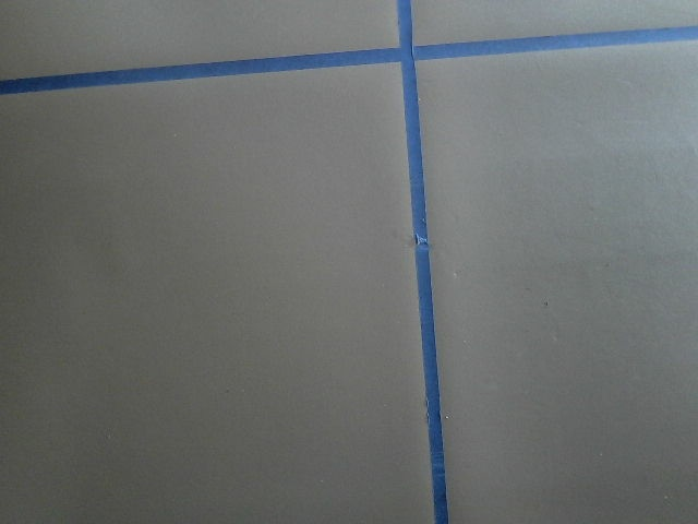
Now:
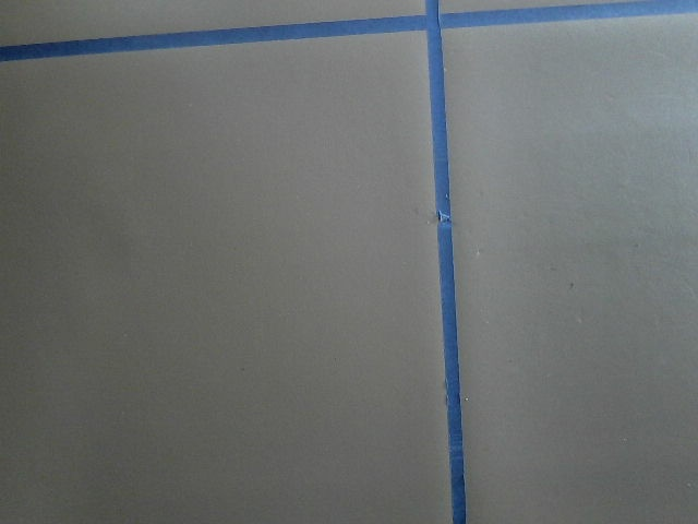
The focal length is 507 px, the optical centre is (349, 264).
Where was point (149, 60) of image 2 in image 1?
[135, 93]
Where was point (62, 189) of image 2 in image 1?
[50, 218]
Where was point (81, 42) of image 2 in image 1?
[68, 76]
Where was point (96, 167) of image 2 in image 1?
[83, 196]
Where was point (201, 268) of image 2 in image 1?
[186, 292]
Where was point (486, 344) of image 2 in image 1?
[465, 363]
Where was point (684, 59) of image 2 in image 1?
[648, 86]
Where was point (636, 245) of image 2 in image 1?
[607, 264]
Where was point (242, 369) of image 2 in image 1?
[227, 391]
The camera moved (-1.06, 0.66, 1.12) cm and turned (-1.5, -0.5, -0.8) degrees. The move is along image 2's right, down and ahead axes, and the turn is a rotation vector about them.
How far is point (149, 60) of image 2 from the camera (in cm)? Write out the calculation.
In image 1: (135, 93)
Lens distortion: small
Corrected for the turn = (135, 93) rotated by (1.5, 0.5, 0.8) degrees = (141, 76)
Disparity in y = 76 − 60 = 16 px
Pixels from centre = 76 − 264 = -188 px
Depth = (focal length × move down − pixels from centre × move ahead) / disparity = (507 × 0.66 − (-188) × 1.12) / 16 = (334.62 − (-210.56)) / 16 = 545.18 / 16 = 34.1 cm
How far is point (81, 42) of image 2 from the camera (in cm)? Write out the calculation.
In image 1: (68, 76)
Lens distortion: small
Corrected for the turn = (68, 76) rotated by (1.5, 0.5, 0.8) degrees = (74, 58)
Disparity in y = 58 − 42 = 16 px
Pixels from centre = 58 − 264 = -206 px
Depth = (focal length × move down − pixels from centre × move ahead) / disparity = (507 × 0.66 − (-206) × 1.12) / 16 = (334.62 − (-230.72)) / 16 = 565.34 / 16 = 35.3 cm
